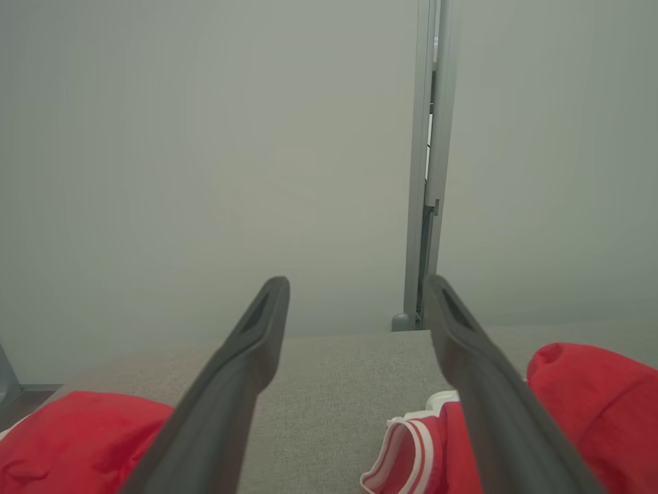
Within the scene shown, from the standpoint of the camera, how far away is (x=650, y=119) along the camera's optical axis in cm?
61.3

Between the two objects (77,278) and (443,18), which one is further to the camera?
(77,278)

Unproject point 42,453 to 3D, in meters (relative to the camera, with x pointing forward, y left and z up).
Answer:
(0.257, 0.218, -0.157)

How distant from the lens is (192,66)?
621 mm

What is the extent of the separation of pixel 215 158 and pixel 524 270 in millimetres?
697

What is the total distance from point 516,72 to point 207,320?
2.674ft

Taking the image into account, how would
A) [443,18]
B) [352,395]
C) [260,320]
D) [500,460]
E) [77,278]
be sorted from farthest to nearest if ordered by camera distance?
[77,278] > [443,18] > [352,395] > [260,320] > [500,460]

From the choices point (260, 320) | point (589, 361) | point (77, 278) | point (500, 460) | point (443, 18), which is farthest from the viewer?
point (77, 278)

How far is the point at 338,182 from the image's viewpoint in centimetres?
67.6

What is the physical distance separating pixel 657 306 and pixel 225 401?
1081 mm

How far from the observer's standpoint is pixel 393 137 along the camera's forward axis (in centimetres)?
64.7

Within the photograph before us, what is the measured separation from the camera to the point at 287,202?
27.20 inches

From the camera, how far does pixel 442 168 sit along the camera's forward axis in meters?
0.67

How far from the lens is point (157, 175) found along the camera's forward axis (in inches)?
26.87

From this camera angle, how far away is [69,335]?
79.9cm

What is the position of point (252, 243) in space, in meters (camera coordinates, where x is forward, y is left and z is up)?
(0.718, 0.157, 0.007)

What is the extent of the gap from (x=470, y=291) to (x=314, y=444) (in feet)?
1.88

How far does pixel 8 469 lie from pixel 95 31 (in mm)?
662

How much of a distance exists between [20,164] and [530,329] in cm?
95.8

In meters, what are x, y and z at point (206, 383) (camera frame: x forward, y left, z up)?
(0.070, 0.025, -0.028)

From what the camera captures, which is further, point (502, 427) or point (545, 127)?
point (545, 127)

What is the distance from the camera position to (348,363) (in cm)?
41.4

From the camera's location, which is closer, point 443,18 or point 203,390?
point 203,390
